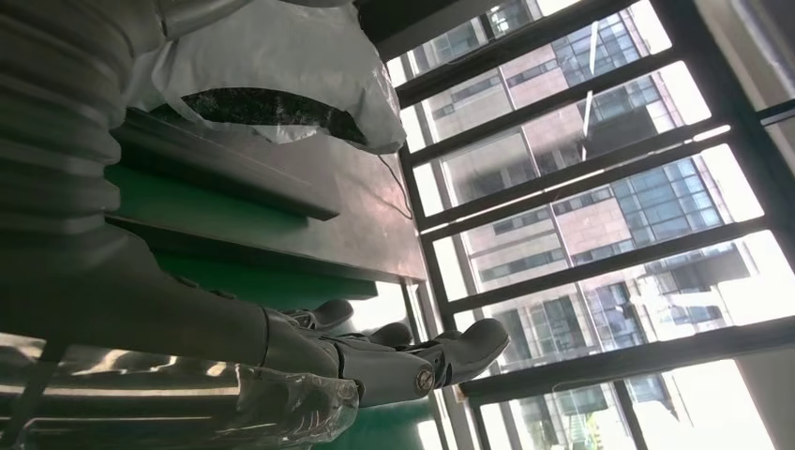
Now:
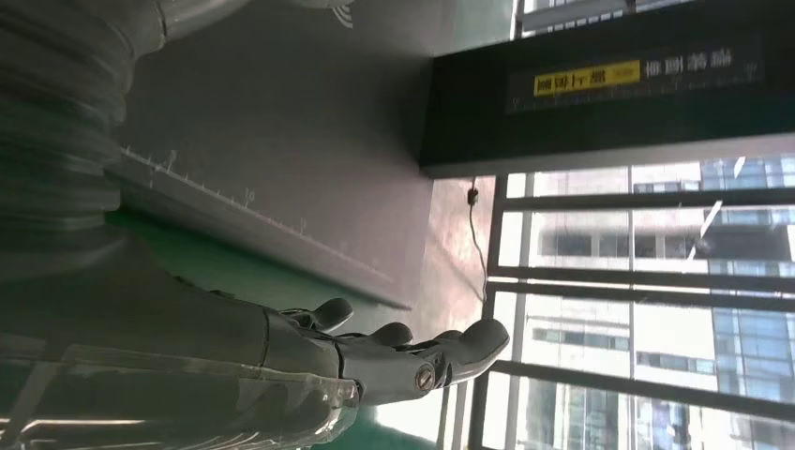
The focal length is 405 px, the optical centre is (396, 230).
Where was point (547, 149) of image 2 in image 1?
[405, 27]
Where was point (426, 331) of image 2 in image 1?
[365, 246]
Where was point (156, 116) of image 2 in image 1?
out of view
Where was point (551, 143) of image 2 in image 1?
[407, 21]
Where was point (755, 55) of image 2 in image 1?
out of view
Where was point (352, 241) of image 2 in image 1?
[257, 146]
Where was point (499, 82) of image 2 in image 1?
out of view
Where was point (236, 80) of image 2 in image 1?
out of view
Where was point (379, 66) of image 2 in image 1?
out of view
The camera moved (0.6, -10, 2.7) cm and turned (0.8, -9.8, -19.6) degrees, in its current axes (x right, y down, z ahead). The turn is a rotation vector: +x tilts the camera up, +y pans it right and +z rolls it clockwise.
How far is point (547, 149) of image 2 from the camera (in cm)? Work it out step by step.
Same point in image 1: (405, 27)
Lens distortion: small
Corrected for the turn = (405, 27) rotated by (-0.8, 9.8, 19.6) degrees = (543, 54)
Disparity in y = 54 − 149 = -95 px
Pixels from centre = 54 − 230 = -176 px
Depth = (focal length × move down − pixels from centre × move ahead) / disparity = (405 × (-10) − (-176) × 2.7) / (-95) = (-4050 − (-475.2)) / (-95) = -3574.8 / (-95) = 37.6 cm
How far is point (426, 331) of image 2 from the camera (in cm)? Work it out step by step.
Same point in image 1: (365, 246)
Lens distortion: small
Corrected for the turn = (365, 246) rotated by (-0.8, 9.8, 19.6) degrees = (429, 252)
Disparity in y = 252 − 331 = -79 px
Pixels from centre = 252 − 230 = 22 px
Depth = (focal length × move down − pixels from centre × move ahead) / disparity = (405 × (-10) − 22 × 2.7) / (-79) = (-4050 − 59.4) / (-79) = -4109.4 / (-79) = 52.0 cm
